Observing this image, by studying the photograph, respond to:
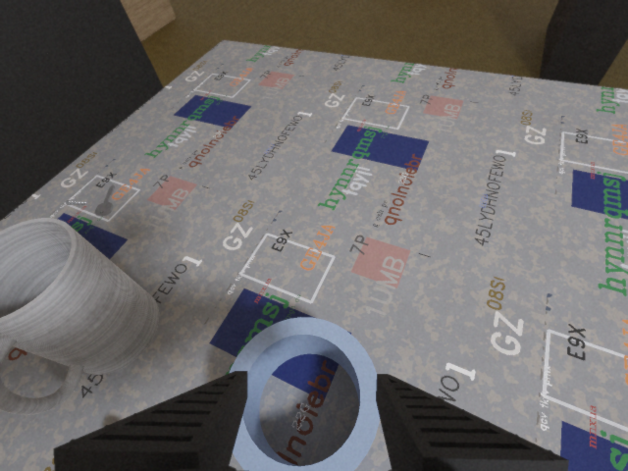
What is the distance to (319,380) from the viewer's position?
0.255 metres

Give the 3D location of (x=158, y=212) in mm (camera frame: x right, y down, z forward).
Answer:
(-182, -27, 379)

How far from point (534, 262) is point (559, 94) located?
0.284m

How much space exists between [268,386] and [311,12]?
250.6cm

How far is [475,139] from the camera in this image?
0.398m

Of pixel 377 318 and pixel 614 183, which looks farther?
pixel 614 183

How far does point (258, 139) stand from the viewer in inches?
17.34

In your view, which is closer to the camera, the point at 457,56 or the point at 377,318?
the point at 377,318

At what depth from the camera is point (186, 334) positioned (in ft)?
0.945

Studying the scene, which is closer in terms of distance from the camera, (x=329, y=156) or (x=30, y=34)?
(x=329, y=156)

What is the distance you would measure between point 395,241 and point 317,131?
202mm

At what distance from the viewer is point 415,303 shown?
283 mm

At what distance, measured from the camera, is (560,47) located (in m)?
1.317

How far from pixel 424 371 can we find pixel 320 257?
0.135 metres

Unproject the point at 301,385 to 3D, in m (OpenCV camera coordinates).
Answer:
(-0.010, 0.117, 0.254)

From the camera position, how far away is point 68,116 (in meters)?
0.661

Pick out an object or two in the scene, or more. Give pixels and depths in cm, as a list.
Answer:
- mug (71, 311): 21.0 cm
- bolt (76, 202): 39.6 cm
- key (106, 205): 39.0 cm

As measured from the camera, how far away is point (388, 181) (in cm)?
37.2
